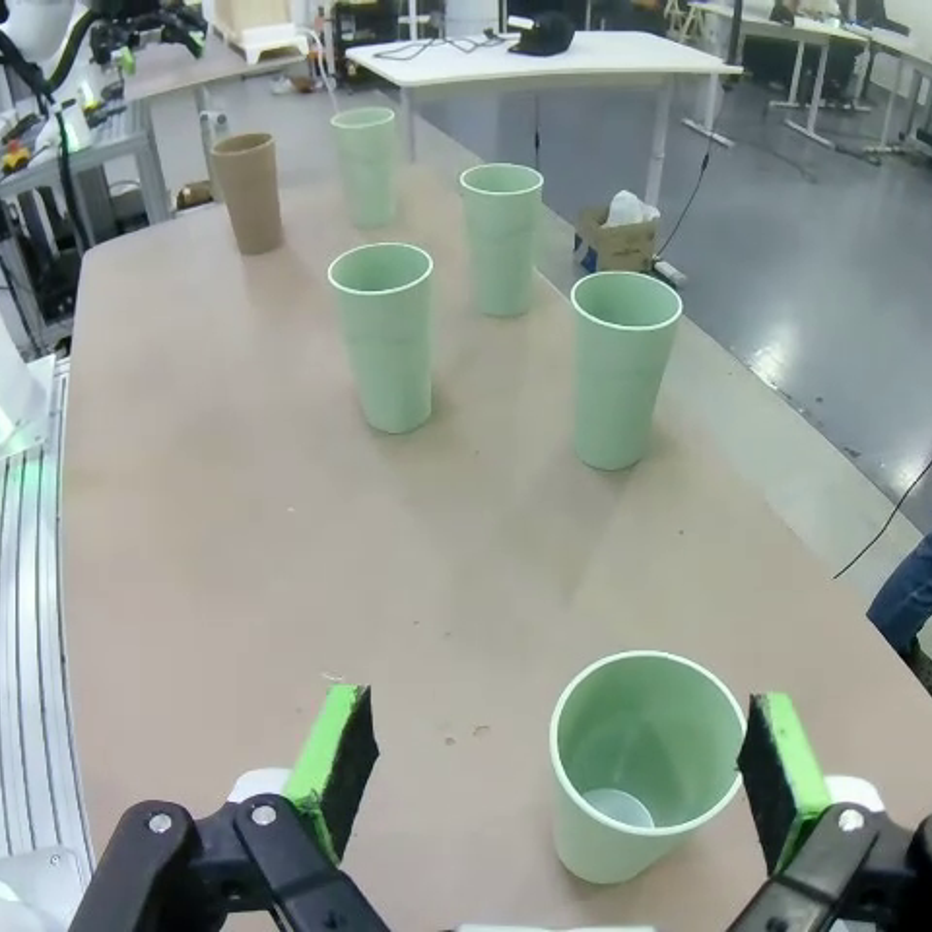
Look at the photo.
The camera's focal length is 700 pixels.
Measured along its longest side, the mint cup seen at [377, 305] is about 17.4 cm.
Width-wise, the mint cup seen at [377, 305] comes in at 7.4 cm.
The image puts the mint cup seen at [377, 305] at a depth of 53.7 cm.
